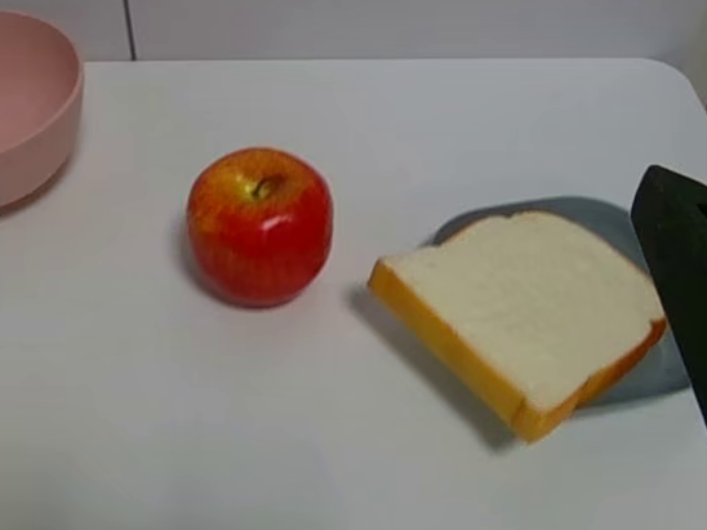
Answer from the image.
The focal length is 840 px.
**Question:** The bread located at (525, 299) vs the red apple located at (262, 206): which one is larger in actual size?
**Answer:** The bread

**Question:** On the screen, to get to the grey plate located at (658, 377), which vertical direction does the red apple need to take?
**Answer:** Down

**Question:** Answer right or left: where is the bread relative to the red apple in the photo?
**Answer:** Right

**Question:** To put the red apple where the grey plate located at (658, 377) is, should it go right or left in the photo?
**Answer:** Right

